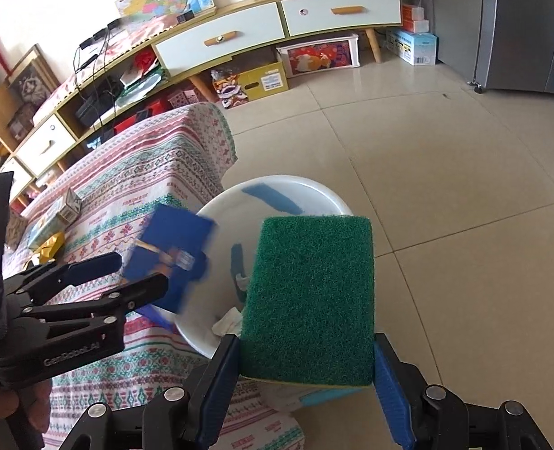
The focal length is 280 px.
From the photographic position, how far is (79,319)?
0.115 meters

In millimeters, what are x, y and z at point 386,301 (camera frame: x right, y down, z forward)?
(206, 141, 483)

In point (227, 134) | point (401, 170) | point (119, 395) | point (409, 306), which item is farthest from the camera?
point (401, 170)

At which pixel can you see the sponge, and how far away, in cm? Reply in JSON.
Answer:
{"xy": [309, 299], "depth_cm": 12.1}

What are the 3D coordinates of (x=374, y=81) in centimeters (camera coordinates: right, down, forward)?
(36.3, -58.7, 96.3)

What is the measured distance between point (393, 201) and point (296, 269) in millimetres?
551

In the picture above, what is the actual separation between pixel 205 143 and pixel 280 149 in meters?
0.372

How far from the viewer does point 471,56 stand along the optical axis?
2.449 ft

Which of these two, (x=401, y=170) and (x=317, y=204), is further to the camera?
(x=401, y=170)

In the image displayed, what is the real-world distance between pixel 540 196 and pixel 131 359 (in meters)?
0.924

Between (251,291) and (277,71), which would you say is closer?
(251,291)

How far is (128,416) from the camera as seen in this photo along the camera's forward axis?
6.2 cm

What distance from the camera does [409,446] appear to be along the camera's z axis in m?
0.050

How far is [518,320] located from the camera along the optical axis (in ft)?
1.227

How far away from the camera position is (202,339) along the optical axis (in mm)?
220

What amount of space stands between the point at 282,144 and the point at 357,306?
0.770m

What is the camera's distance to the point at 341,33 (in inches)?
38.01

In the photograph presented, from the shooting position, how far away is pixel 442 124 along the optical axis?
2.411 ft
